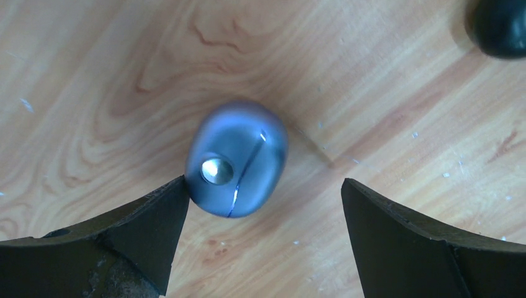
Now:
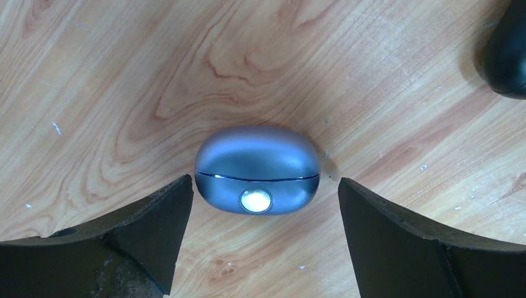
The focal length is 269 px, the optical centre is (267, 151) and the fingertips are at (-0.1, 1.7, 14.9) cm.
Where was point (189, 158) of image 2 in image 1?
[177, 133]
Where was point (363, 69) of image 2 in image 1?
[356, 33]
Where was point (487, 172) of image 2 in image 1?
[474, 138]
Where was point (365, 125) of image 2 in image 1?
[358, 93]
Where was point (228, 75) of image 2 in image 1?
[216, 41]
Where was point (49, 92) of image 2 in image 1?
[16, 64]
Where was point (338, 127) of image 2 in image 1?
[332, 95]
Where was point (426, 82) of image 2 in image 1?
[418, 46]
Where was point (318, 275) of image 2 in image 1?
[312, 250]
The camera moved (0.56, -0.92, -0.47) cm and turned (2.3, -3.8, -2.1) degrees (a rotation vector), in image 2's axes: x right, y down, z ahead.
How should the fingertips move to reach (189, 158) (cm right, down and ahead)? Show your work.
Same point in image 1: (177, 133)
Lens distortion: small
Corrected for the turn = (177, 133) rotated by (-2.3, 3.8, 2.1) degrees = (197, 141)
Disparity in y = 141 - 158 = -17 px
Pixels from centre = 141 - 151 = -10 px
Depth = (focal length * move down - pixels from centre * move ahead) / disparity = (269 * (-0.92) - (-10) * (-0.47)) / (-17) = (-247.48 - 4.7) / (-17) = -252.18 / (-17) = 14.8 cm
Right of the camera = (x - centre x) * depth / focal length = (189 - 267) * 14.8 / 269 = -4.3 cm
Down from the camera = (y - centre y) * depth / focal length = (158 - 151) * 14.8 / 269 = 0.4 cm
Offset = (right, down, depth) - fingertips = (-4.3, 0.4, 14.8) - (-0.1, 1.7, 14.9) = (-4.2, -1.3, -0.1) cm
Would the fingertips close on that exact spot? maybe
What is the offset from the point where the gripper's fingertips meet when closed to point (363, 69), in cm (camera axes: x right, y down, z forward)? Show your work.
Same point in image 1: (356, 33)
Lens distortion: small
Corrected for the turn = (356, 33) rotated by (-2.3, 3.8, 2.1) degrees = (379, 47)
Disparity in y = 47 - 69 = -22 px
Pixels from centre = 47 - 151 = -104 px
Depth = (focal length * move down - pixels from centre * move ahead) / disparity = (269 * (-0.92) - (-104) * (-0.47)) / (-22) = (-247.48 - 48.88) / (-22) = -296.36 / (-22) = 13.5 cm
Right of the camera = (x - centre x) * depth / focal length = (363 - 267) * 13.5 / 269 = 4.8 cm
Down from the camera = (y - centre y) * depth / focal length = (69 - 151) * 13.5 / 269 = -4.1 cm
Offset = (right, down, depth) - fingertips = (4.8, -4.1, 13.5) - (-0.1, 1.7, 14.9) = (4.9, -5.8, -1.4) cm
Would the fingertips close on that exact spot? no
